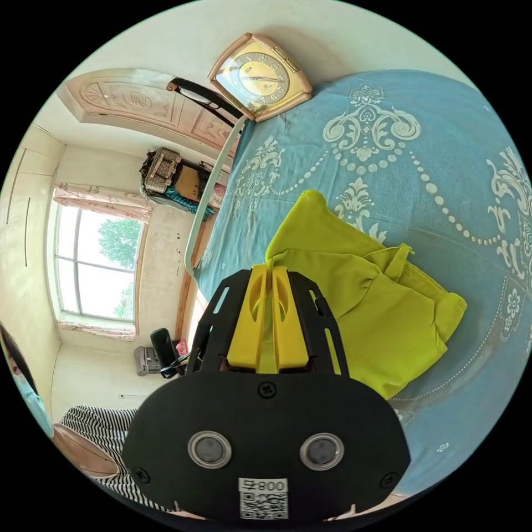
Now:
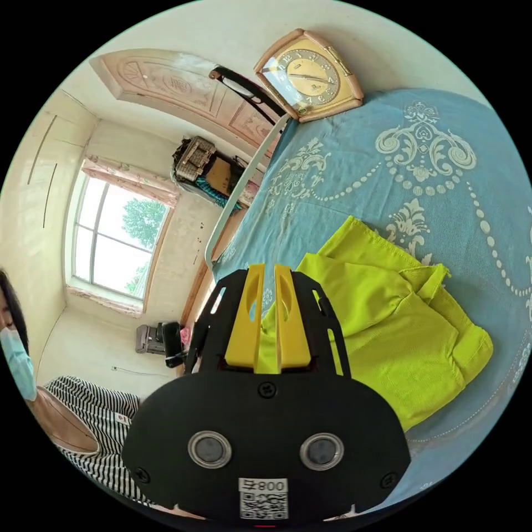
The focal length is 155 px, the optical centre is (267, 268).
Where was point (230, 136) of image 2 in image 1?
[193, 142]
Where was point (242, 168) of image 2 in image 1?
[208, 172]
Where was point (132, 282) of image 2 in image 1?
[119, 306]
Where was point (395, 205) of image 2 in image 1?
[341, 187]
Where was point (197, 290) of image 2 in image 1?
[184, 301]
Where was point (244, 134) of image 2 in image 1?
[207, 139]
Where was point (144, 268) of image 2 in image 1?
[129, 289]
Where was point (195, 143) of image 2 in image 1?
[160, 154]
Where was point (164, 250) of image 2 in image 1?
[146, 267]
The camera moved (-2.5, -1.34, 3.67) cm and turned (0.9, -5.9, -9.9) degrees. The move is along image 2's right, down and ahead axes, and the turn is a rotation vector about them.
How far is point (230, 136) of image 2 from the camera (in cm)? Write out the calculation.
Same point in image 1: (193, 142)
Lens distortion: too large to triangulate
Estimated depth ≈ 112.7 cm
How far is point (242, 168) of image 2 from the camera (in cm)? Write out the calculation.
Same point in image 1: (208, 172)
Lens distortion: too large to triangulate
Estimated depth ≈ 155.0 cm
